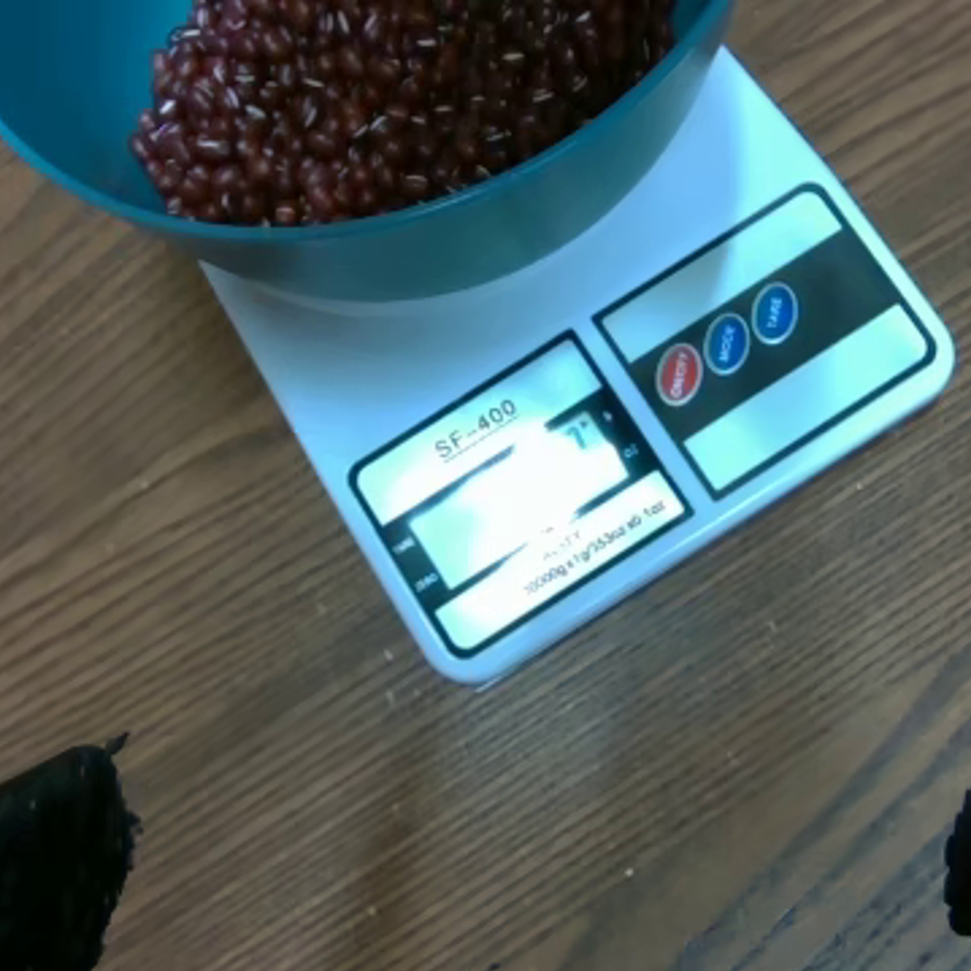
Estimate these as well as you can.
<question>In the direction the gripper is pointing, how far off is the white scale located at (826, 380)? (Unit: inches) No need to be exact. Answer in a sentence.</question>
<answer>The forward offset of the white scale located at (826, 380) from the gripper's fingertips along the gripper's pointing direction is 5 inches.</answer>
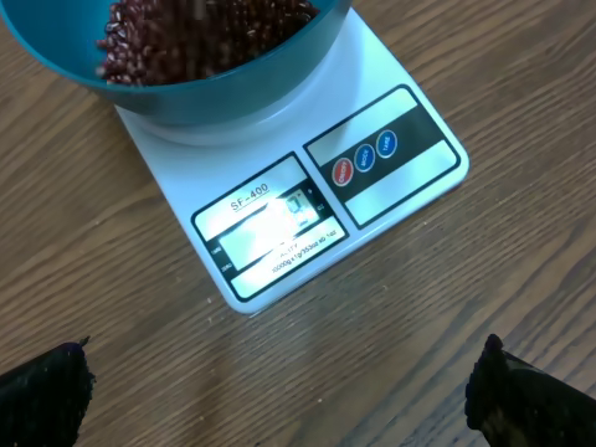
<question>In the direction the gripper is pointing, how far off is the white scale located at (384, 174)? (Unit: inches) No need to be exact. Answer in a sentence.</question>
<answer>The forward offset of the white scale located at (384, 174) from the gripper's fingertips along the gripper's pointing direction is 5 inches.</answer>
